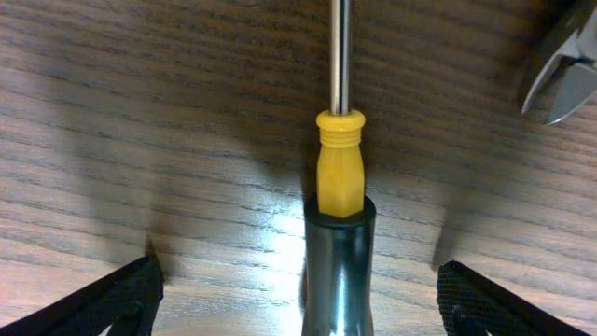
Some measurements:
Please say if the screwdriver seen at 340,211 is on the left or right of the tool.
right

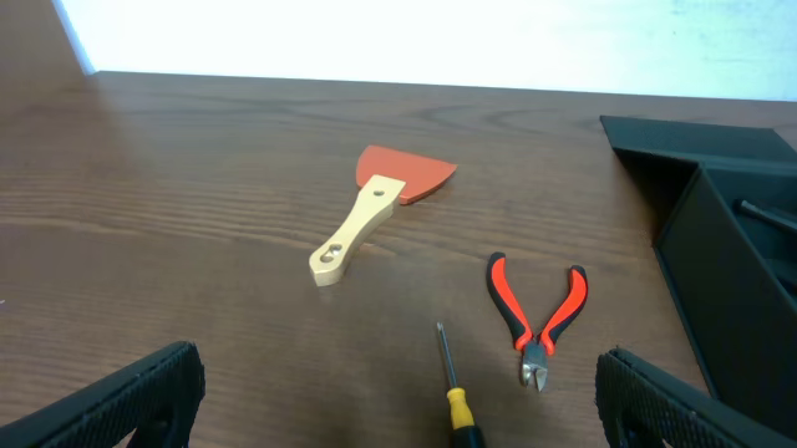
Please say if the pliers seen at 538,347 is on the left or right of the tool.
right

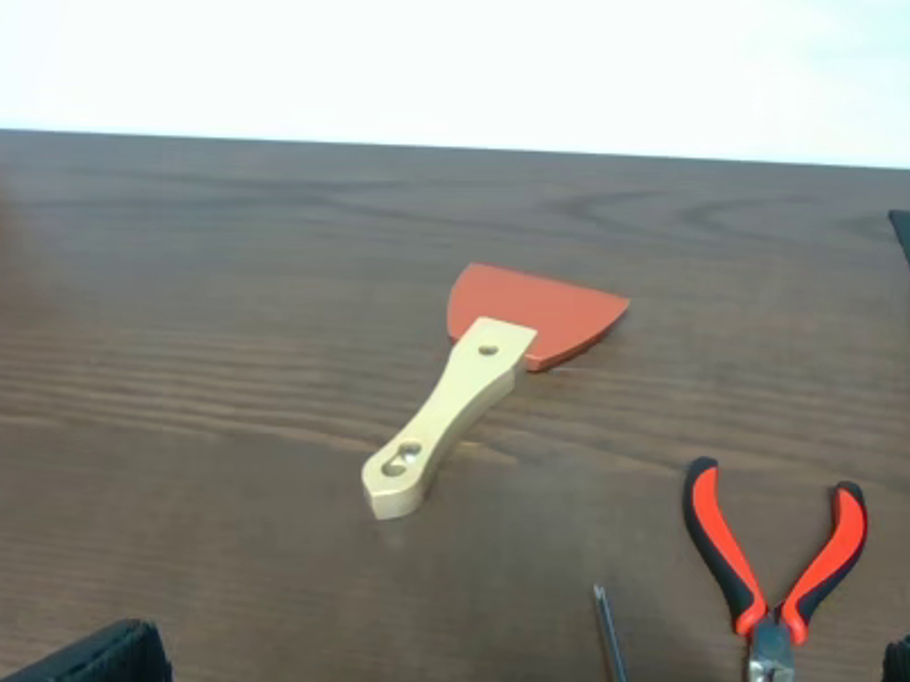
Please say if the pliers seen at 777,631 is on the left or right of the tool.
right

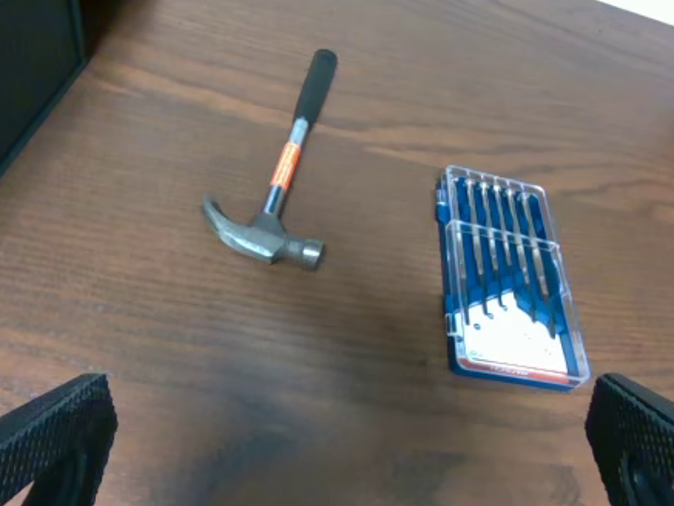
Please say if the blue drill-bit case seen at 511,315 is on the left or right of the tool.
right

